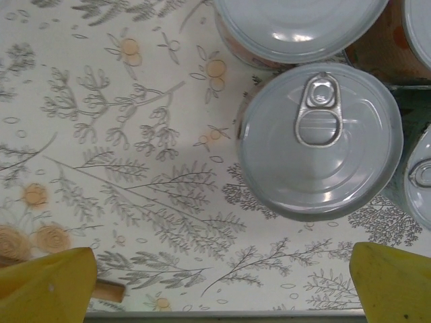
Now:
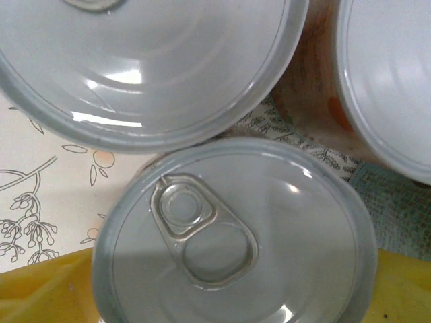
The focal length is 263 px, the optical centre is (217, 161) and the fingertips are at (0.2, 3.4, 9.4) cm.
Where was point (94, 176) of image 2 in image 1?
[209, 97]
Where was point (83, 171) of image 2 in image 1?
[202, 92]
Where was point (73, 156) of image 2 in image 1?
[196, 81]
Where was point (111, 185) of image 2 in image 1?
[220, 104]
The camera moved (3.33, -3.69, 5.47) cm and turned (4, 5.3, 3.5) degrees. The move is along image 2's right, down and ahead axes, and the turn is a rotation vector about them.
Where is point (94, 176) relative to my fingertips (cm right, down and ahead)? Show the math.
In image 1: (209, 97)
Lens distortion: small
Corrected for the turn = (209, 97) rotated by (-4, -5.3, -3.5) degrees = (181, 117)
Disparity in x = 181 − 94 = 87 px
Pixels from centre = 181 − 217 = -36 px
Depth = (focal length × move right − pixels from centre × move ahead) ÷ disparity = (263 × 3.33 − (-36) × 5.47) ÷ 87 = (875.79 − (-196.92)) ÷ 87 = 1072.71 ÷ 87 = 12.3 cm
Right of the camera = (x − centre x) × depth ÷ focal length = (94 − 217) × 12.3 ÷ 263 = -5.8 cm
Down from the camera = (y − centre y) × depth ÷ focal length = (176 − 161) × 12.3 ÷ 263 = 0.7 cm
From the fingertips = (right, down, depth) − fingertips = (-5.8, 0.7, 12.3) − (0.2, 3.4, 9.4) = (-6.0, -2.7, 2.9) cm
Would closing now pinch that exact spot? no
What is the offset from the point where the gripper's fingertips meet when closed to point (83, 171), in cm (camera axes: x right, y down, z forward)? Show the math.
In image 1: (202, 92)
Lens distortion: small
Corrected for the turn = (202, 92) rotated by (-4, -5.3, -3.5) degrees = (174, 112)
Disparity in x = 174 − 83 = 91 px
Pixels from centre = 174 − 217 = -43 px
Depth = (focal length × move right − pixels from centre × move ahead) ÷ disparity = (263 × 3.33 − (-43) × 5.47) ÷ 91 = (875.79 − (-235.21)) ÷ 91 = 1111 ÷ 91 = 12.2 cm
Right of the camera = (x − centre x) × depth ÷ focal length = (83 − 217) × 12.2 ÷ 263 = -6.2 cm
Down from the camera = (y − centre y) × depth ÷ focal length = (171 − 161) × 12.2 ÷ 263 = 0.5 cm
From the fingertips = (right, down, depth) − fingertips = (-6.2, 0.5, 12.2) − (0.2, 3.4, 9.4) = (-6.4, -2.9, 2.8) cm
Would closing now pinch that exact spot? no
